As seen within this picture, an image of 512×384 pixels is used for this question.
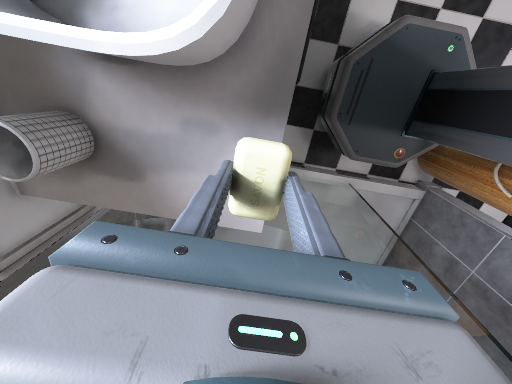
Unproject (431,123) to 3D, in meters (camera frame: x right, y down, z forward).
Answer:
(0.651, -0.254, 0.764)

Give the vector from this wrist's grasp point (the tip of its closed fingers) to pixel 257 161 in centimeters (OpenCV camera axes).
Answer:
(-0.1, -1.1, -2.9)

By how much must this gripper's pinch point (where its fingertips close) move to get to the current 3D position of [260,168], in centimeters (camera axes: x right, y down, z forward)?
(0.1, -0.6, -2.7)

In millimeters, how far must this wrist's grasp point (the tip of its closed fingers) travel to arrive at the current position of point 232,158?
150

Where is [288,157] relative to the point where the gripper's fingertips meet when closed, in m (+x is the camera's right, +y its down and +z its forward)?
(0.026, -0.015, -0.029)

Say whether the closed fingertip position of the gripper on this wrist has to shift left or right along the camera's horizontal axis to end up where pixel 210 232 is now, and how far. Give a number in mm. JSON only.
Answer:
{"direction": "left", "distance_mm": 28}

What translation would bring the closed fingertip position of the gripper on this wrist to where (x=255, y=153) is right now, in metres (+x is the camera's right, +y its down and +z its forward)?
(-0.003, -0.018, -0.032)

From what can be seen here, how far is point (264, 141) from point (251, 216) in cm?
7.4

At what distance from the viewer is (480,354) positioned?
55 mm

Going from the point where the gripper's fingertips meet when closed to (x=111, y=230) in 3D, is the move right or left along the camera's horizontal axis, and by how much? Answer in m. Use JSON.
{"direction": "left", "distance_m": 0.054}

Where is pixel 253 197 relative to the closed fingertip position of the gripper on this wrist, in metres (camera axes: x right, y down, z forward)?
(-0.005, 0.020, -0.014)

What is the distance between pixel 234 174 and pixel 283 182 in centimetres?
4.6

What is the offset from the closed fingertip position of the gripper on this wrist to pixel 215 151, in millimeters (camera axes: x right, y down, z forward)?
(-70, -52, 133)

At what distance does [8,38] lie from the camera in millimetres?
282

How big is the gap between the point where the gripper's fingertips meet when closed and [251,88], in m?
0.163

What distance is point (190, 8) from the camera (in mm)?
241

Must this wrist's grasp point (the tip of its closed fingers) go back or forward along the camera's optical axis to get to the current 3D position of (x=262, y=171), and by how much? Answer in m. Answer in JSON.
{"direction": "back", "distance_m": 0.026}

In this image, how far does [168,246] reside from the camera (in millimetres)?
71

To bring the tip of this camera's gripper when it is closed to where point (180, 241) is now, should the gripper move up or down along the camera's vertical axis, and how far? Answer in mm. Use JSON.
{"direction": "down", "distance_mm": 33}

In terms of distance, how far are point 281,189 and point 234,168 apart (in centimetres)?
4.8
